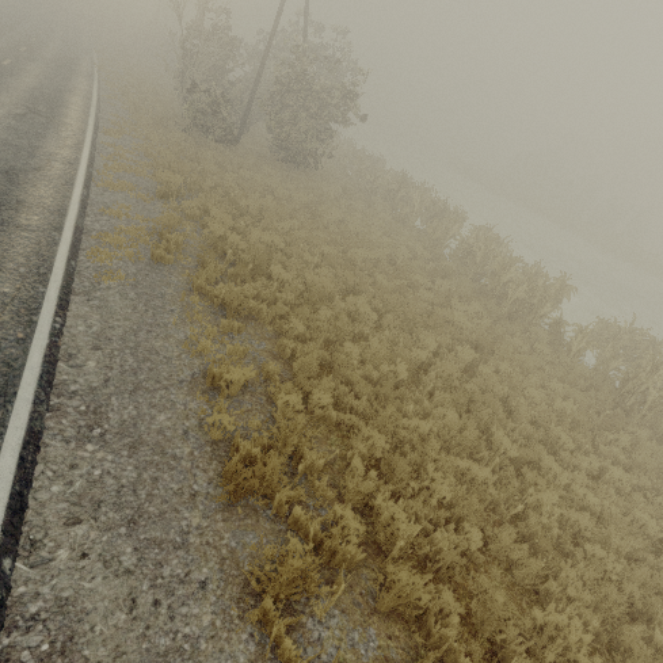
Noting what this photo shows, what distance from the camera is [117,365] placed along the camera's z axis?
21.7 ft

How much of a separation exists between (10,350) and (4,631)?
348cm

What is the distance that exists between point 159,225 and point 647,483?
12344 mm

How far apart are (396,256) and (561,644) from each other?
12821 mm

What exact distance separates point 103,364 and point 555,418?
28.4 ft

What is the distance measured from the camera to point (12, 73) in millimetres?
18055

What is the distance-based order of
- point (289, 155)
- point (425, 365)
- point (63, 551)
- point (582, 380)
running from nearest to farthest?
point (63, 551)
point (425, 365)
point (582, 380)
point (289, 155)

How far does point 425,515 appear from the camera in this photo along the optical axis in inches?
246

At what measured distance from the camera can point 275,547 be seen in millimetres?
5065

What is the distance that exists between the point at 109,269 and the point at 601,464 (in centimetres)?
1052

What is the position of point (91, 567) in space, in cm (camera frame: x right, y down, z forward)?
(-228, 222, 438)

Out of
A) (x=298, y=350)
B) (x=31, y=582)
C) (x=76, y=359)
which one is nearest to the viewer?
(x=31, y=582)

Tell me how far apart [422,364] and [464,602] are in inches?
203

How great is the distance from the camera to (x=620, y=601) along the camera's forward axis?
5.98 metres

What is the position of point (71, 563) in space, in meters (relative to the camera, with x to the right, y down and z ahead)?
(-2.45, 2.16, 4.33)

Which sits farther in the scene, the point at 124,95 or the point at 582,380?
the point at 124,95

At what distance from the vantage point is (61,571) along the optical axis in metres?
4.25

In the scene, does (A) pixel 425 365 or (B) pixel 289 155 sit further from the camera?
(B) pixel 289 155

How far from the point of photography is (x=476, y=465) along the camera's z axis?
6934 millimetres

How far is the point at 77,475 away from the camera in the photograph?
503 cm

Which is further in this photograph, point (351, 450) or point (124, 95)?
point (124, 95)
